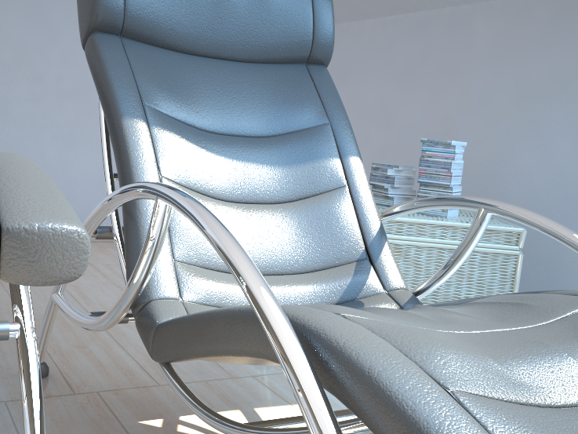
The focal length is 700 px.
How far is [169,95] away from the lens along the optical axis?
1690 mm

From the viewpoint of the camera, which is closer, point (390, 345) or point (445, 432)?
point (445, 432)

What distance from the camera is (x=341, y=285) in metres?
1.65

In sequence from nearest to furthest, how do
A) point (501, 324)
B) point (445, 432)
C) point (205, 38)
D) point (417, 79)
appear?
1. point (445, 432)
2. point (501, 324)
3. point (205, 38)
4. point (417, 79)

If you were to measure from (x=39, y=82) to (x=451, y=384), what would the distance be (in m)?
3.65

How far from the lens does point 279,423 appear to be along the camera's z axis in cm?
109

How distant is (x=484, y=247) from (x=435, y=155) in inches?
15.5

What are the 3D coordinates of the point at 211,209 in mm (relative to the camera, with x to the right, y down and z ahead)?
(-179, -18, 1594)

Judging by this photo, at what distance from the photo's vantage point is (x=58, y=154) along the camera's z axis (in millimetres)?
4031

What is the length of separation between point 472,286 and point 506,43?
4.62 feet

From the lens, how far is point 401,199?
9.27 feet

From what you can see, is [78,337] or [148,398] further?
[78,337]

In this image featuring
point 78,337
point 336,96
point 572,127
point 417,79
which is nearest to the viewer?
point 336,96

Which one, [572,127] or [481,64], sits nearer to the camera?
[572,127]

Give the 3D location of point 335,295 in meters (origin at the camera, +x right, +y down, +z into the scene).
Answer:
(0.11, 0.18, 1.63)

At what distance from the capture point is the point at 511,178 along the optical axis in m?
3.34

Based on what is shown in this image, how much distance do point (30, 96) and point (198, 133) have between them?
2.59 m

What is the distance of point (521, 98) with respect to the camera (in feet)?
10.8

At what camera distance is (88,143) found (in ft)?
13.5

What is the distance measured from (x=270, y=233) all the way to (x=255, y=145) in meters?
0.25

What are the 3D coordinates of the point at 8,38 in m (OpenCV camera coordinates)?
(-1.57, -0.99, 3.79)

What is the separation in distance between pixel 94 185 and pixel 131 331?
6.08 feet

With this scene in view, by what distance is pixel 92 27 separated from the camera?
1.69 meters
